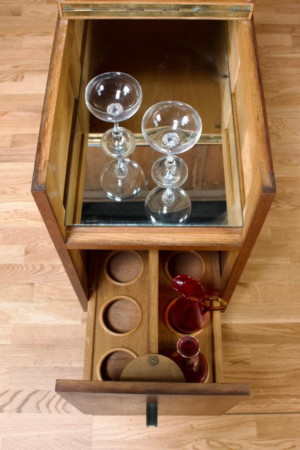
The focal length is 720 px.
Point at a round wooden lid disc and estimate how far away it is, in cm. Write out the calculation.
Location: (152, 370)
Edge pixels: (124, 369), (181, 370)
Span in the image = sqrt((181 - 124)^2 + (370 - 369)^2) = 57 px
Physical span: about 9.7 cm
Distance = focal length * physical span / span in the image = 720 * 9.7 / 57 = 122.5 cm
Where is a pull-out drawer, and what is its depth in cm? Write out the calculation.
Location: (145, 335)
Edge pixels: (141, 251), (145, 412)
Span in the image = sqrt((145 - 141)^2 + (412 - 251)^2) = 161 px
Physical span: about 30.6 cm
Distance = focal length * physical span / span in the image = 720 * 30.6 / 161 = 136.8 cm
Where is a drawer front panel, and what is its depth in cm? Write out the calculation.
Location: (151, 393)
Edge pixels: (56, 391), (247, 394)
Span in the image = sqrt((247 - 56)^2 + (394 - 391)^2) = 191 px
Physical span: about 30.4 cm
Distance = focal length * physical span / span in the image = 720 * 30.4 / 191 = 114.6 cm
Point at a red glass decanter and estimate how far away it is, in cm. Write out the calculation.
Location: (190, 306)
Edge pixels: (187, 333), (193, 278)
Span in the image = sqrt((193 - 187)^2 + (333 - 278)^2) = 55 px
Physical span: about 10.2 cm
Distance = focal length * physical span / span in the image = 720 * 10.2 / 55 = 133.5 cm
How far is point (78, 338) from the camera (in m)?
1.505
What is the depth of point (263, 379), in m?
1.464
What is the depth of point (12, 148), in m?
1.735
